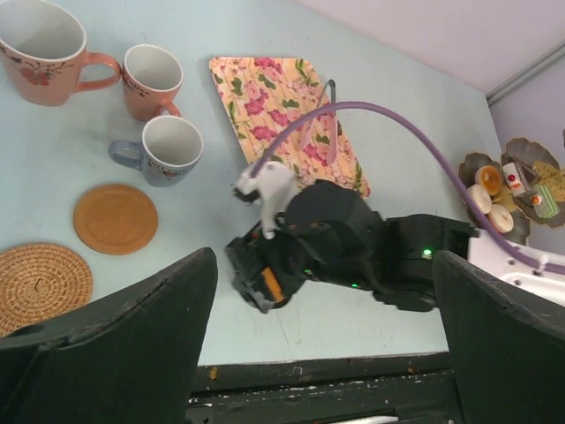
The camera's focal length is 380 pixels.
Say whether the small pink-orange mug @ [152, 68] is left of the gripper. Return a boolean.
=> true
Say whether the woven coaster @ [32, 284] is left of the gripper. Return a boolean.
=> true
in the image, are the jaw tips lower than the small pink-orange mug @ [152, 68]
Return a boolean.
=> true
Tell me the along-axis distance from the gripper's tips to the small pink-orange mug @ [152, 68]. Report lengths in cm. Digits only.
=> 36.9
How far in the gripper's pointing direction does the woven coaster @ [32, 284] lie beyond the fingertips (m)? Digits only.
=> 0.108
